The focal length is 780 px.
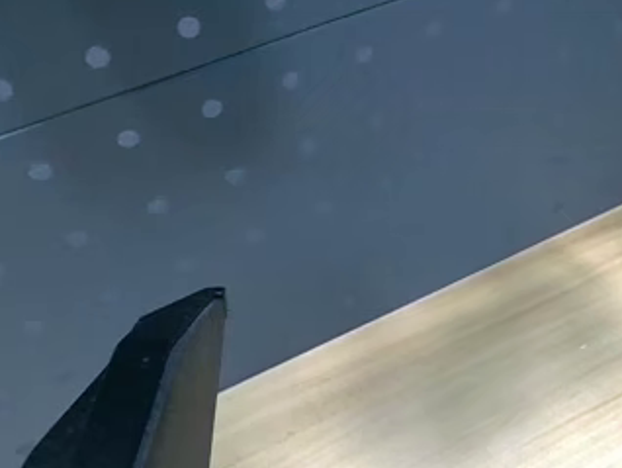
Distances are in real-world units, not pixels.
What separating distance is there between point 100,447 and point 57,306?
0.147 meters

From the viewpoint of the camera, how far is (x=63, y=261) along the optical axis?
0.223 metres

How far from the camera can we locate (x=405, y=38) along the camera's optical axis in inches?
8.74

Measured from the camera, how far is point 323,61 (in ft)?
0.711

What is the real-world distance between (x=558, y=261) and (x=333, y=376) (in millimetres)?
104

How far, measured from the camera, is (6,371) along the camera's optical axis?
0.780ft

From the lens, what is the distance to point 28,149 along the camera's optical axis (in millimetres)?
200

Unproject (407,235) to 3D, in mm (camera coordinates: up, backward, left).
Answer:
(-1, -271, -34)

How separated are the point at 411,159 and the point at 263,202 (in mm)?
51

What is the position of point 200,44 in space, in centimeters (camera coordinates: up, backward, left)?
(4.7, -20.1, 2.7)

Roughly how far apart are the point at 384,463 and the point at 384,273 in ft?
0.224

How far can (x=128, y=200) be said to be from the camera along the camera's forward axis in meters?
0.219

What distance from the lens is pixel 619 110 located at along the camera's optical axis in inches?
10.95

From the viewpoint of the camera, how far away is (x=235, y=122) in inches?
8.56

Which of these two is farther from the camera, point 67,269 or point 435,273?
point 435,273

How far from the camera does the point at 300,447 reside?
261 millimetres

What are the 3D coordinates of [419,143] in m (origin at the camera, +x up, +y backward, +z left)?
(0.029, -0.248, -0.035)

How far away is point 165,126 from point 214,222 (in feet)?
0.118

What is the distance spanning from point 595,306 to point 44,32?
0.689 ft
